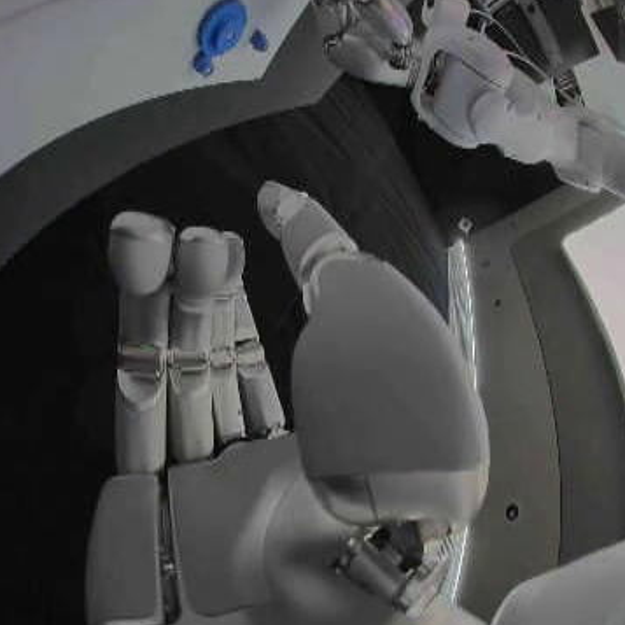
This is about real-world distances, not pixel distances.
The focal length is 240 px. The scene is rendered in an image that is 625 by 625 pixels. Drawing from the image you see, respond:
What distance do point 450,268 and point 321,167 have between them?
185.5cm

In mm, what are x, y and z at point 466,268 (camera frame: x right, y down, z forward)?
(1557, -331, 2094)

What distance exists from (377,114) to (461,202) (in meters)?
1.179

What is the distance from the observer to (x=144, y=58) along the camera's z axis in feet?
0.416

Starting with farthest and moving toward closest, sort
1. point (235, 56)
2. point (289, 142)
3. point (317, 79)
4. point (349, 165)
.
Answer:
point (349, 165) > point (289, 142) > point (317, 79) > point (235, 56)

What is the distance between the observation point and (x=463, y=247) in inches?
91.02

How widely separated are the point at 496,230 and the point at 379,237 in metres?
1.714

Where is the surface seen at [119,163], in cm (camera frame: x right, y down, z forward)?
(-24.5, -15.3, 21.3)

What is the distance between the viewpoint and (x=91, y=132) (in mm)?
140

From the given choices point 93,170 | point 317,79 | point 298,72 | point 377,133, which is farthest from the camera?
point 377,133

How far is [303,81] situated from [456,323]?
192.9 cm

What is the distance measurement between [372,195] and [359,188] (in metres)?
0.134

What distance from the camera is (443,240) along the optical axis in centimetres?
250.3

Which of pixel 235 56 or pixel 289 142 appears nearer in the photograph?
pixel 235 56

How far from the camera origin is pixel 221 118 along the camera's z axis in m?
0.341

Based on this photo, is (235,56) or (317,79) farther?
(317,79)

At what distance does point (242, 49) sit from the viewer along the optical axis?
22.2 cm

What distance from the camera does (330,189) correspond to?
1126mm

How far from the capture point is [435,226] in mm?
2382

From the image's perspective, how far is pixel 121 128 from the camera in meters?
0.175

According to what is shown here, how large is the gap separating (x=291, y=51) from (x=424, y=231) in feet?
6.741

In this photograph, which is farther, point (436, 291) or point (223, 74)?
point (436, 291)

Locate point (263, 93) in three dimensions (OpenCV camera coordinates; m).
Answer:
(-0.088, -0.343, 0.375)
